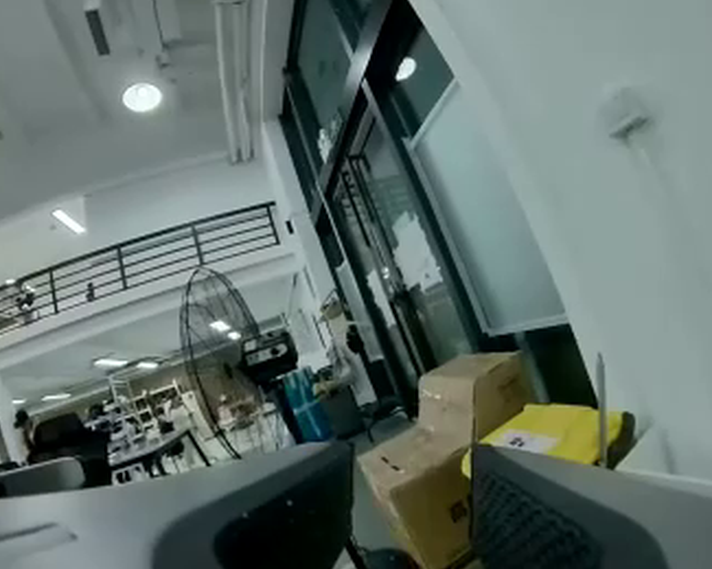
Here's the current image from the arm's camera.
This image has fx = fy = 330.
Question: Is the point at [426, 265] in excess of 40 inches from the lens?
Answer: yes

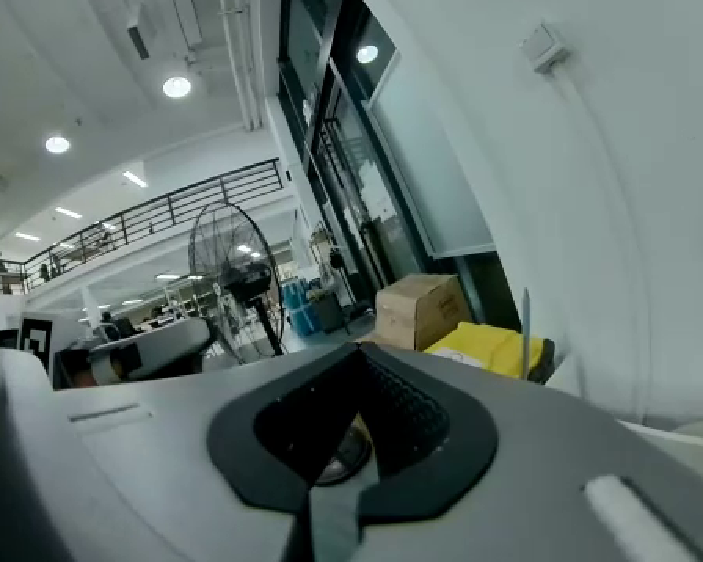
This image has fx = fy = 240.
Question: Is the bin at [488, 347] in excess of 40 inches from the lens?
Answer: no

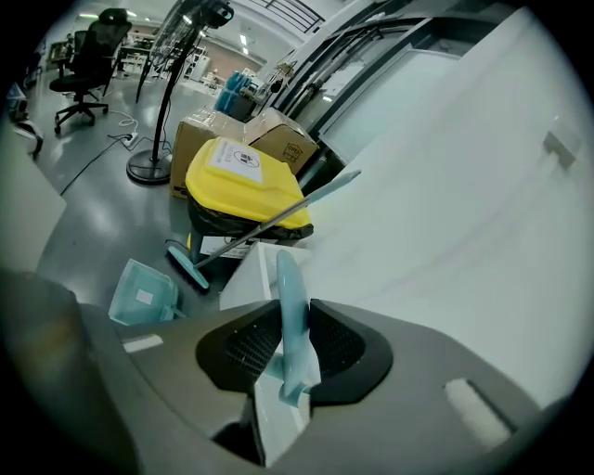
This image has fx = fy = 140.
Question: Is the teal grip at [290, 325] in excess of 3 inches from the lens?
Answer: yes

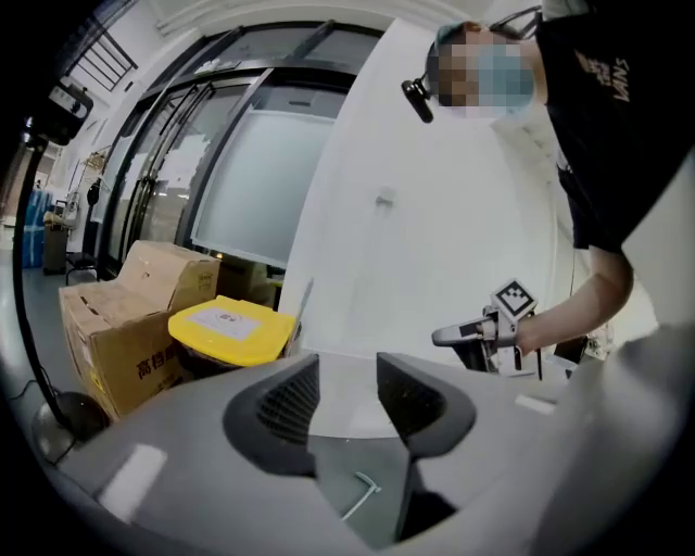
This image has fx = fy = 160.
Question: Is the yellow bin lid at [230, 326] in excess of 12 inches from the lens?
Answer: yes

